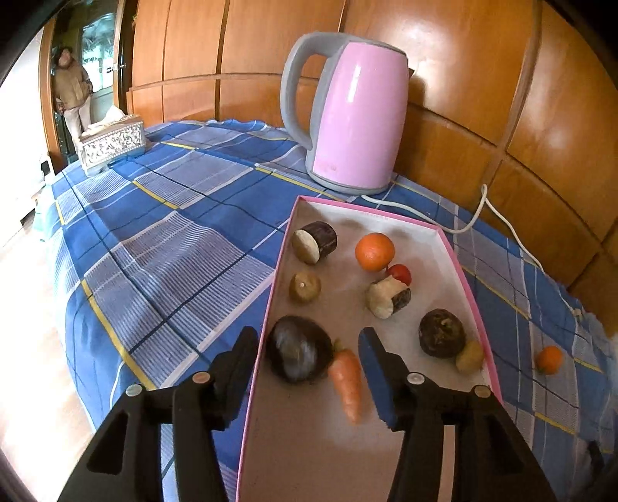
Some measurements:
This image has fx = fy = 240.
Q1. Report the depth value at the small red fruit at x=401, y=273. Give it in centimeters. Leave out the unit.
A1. 21.0

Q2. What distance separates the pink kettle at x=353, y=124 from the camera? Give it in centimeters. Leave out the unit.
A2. 27.6

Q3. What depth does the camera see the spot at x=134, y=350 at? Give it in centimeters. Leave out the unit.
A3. 14.2

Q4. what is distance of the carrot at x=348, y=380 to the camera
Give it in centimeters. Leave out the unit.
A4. 14.4

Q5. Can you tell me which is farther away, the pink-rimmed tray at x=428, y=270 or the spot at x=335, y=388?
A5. pink-rimmed tray at x=428, y=270

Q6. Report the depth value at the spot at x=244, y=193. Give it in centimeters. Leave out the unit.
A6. 31.8

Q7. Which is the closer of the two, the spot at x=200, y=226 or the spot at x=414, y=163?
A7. spot at x=200, y=226

